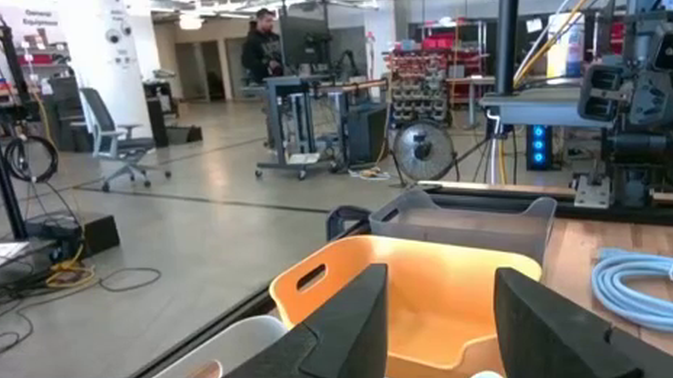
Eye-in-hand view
The distance from the gripper fingertips to the orange tray located at <409, 300> is what (cm)? Digits only. Answer: 35.5
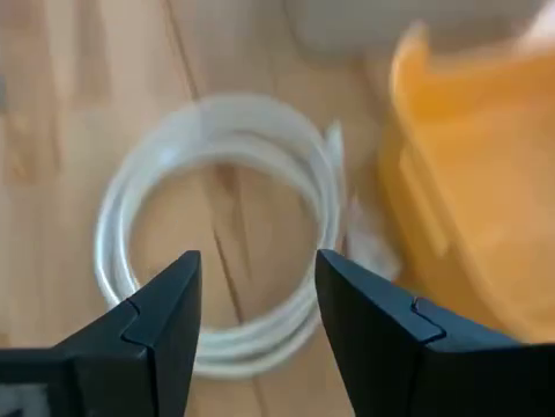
The distance from the gripper fingertips to the orange tray located at <494, 174> is what (cm)? Digits only. Answer: 18.3
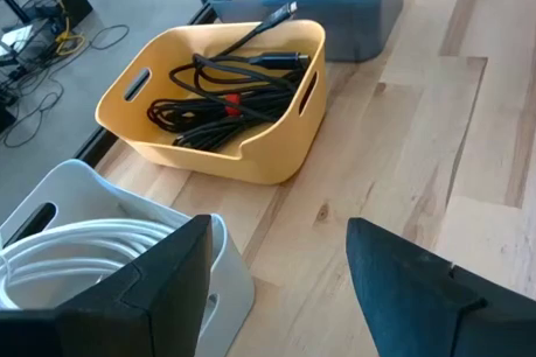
The distance from the gripper fingertips to the orange tray located at <217, 105> is what (cm)? Digits only. Answer: 30.2
